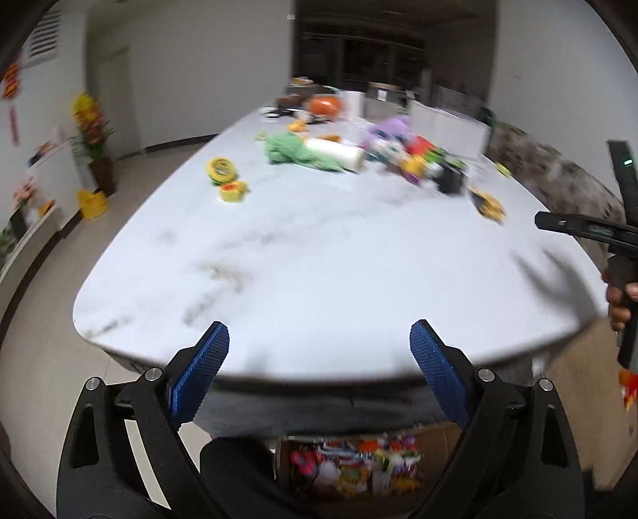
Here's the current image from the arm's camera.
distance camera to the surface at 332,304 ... 184 mm
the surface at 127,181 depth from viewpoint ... 2129 mm
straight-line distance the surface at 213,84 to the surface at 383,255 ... 3466 mm
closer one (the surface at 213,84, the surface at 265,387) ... the surface at 265,387
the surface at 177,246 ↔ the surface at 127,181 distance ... 3005 mm
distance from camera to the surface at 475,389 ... 61 mm
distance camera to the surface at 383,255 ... 228 mm
